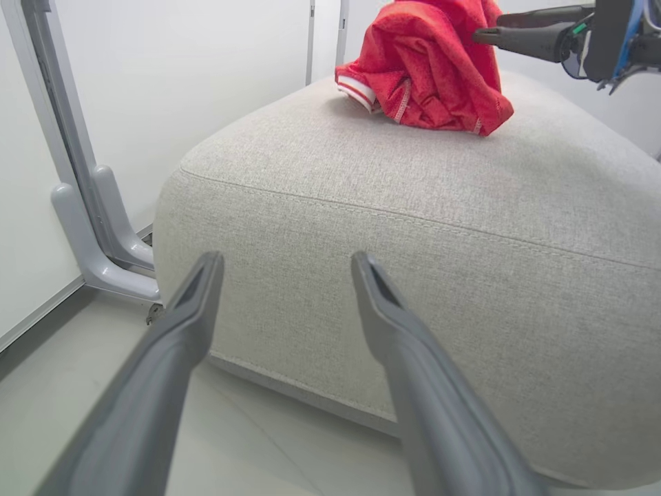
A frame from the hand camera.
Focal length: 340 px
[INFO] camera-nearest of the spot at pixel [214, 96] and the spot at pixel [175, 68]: spot at pixel [175, 68]
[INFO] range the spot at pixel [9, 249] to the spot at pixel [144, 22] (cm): 44
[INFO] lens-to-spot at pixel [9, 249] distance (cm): 41
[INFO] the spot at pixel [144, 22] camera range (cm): 54
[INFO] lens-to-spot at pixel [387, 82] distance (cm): 35
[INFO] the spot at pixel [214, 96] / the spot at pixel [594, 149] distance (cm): 76
